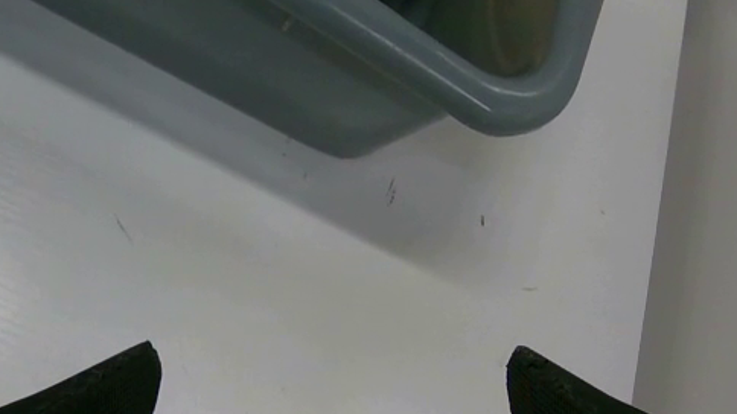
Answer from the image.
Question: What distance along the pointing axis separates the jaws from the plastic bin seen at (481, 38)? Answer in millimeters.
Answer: Roughly 223mm.

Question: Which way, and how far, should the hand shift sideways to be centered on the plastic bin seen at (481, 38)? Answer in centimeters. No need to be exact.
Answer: Estimate: 7cm to the right.

